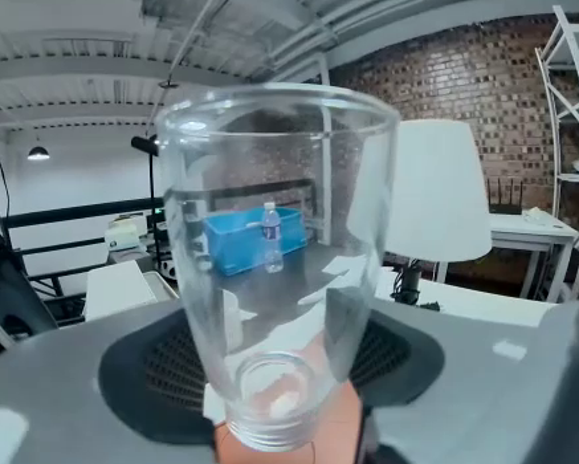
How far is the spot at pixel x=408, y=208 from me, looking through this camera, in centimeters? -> 22.7 cm.
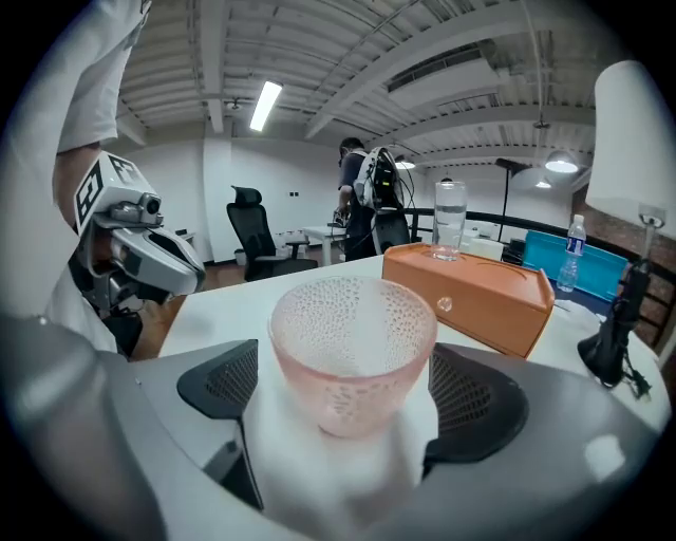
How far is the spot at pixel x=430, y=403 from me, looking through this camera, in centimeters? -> 9.9 cm.
